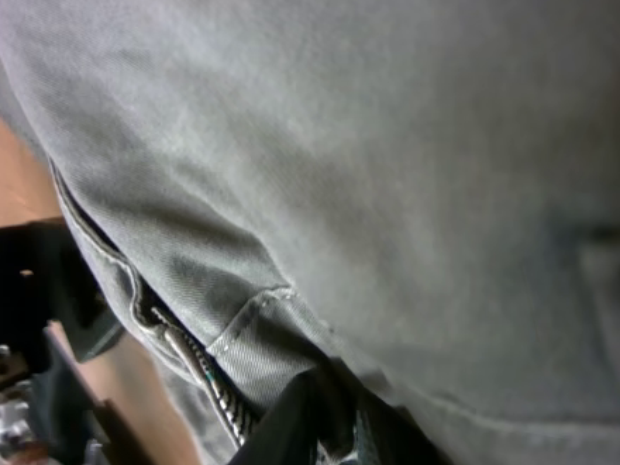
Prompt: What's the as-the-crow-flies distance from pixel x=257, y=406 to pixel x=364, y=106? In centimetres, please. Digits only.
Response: 8.3

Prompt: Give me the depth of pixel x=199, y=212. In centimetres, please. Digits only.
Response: 11.8

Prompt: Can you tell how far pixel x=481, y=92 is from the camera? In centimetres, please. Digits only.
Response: 6.1

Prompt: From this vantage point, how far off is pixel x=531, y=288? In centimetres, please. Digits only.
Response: 6.5

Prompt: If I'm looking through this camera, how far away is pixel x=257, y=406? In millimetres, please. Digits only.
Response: 120

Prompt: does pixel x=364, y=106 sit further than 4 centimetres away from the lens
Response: yep

